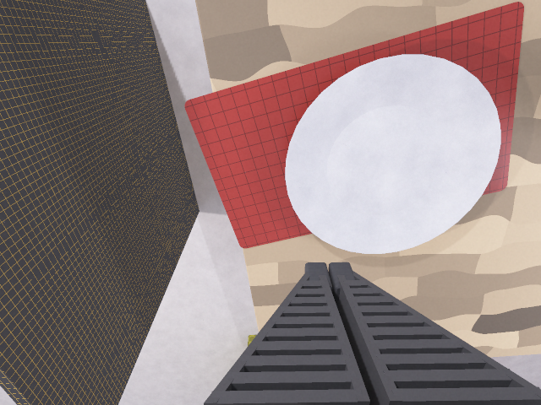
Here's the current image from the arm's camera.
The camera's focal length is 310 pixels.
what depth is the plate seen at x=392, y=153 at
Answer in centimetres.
39.9 cm
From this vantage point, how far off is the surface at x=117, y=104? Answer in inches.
28.4 in
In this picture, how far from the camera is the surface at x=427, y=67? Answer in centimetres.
33.7 cm
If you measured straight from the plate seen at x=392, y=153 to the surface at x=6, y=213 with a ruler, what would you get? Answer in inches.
20.5 in
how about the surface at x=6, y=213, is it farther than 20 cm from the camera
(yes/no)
yes
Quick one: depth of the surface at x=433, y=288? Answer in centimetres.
51.6 cm
